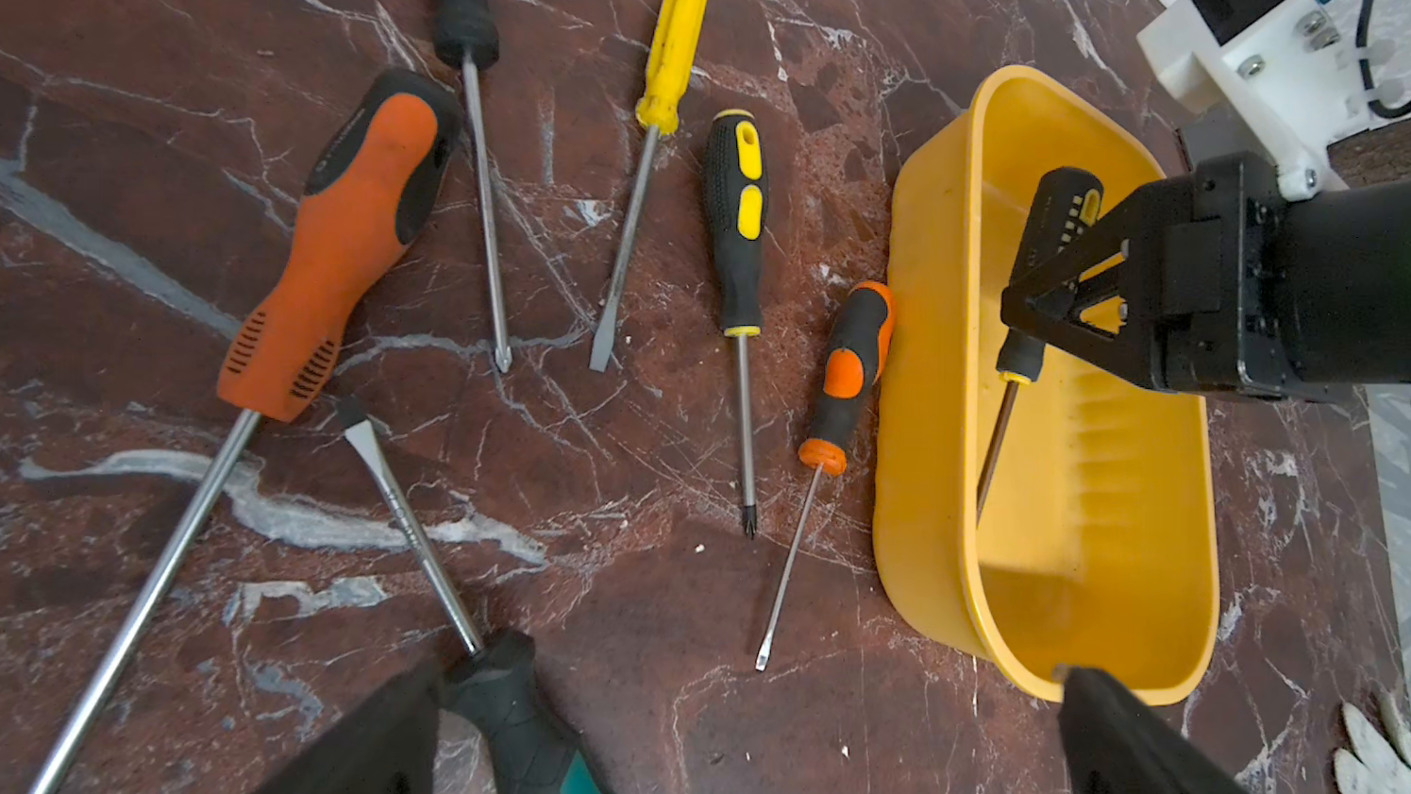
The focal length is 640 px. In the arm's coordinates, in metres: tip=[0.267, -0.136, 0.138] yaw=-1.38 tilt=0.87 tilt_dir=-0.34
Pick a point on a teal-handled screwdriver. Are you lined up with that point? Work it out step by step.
Teal-handled screwdriver: at (560, 793)
Going straight down, the gripper lands at: (534, 605)
Offset right in the picture: about 0.005 m
Offset up in the picture: about -0.044 m
Picture right, in the arm's axes = (cos(yaw), sin(yaw)) = (cos(-1.38), sin(-1.38)) = (0.190, -0.982)
Picture up, in the arm's axes = (-sin(yaw), cos(yaw)) = (0.982, 0.190)
Move = offset right * picture right + offset up * picture up = 0.005 * (0.190, -0.982) + (-0.044) * (0.982, 0.190) = (-0.042, -0.013) m
New position = tip + move = (0.267, -0.136) + (-0.042, -0.013) = (0.225, -0.149) m
Length of the move = sqrt((-0.042)^2 + (-0.013)^2) = 0.044 m
Lined up (within 0.02 m)? 0.044 >= 0.02, so no
